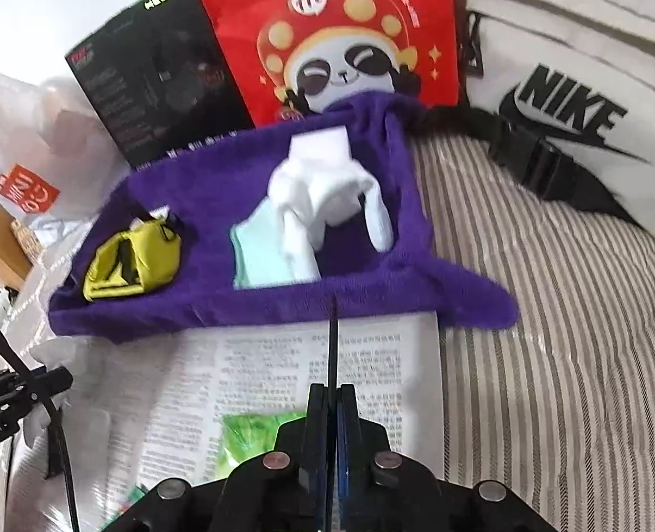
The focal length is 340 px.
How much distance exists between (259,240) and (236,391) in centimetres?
10.4

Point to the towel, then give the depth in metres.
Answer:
[270, 308], 0.188 metres

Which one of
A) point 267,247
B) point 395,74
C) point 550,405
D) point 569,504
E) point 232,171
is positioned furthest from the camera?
point 232,171

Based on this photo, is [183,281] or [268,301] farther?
[183,281]

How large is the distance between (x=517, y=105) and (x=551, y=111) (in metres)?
0.04

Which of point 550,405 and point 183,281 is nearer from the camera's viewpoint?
point 550,405

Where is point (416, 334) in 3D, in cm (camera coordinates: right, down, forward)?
(4.8, 3.6, 17.2)

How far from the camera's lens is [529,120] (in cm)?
22.7

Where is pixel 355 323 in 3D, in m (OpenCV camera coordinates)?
(0.016, 0.032, 0.187)

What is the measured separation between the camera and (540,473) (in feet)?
0.38

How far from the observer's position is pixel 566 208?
8.49 inches

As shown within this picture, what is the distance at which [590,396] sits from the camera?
129mm

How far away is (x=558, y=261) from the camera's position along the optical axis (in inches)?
7.39

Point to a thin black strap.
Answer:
(334,345)

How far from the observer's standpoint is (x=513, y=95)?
0.752ft

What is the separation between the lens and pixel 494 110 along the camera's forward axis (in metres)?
0.26

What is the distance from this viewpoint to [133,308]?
0.20 metres

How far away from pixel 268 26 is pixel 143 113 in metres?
0.20

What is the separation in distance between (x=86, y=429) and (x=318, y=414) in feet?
0.73
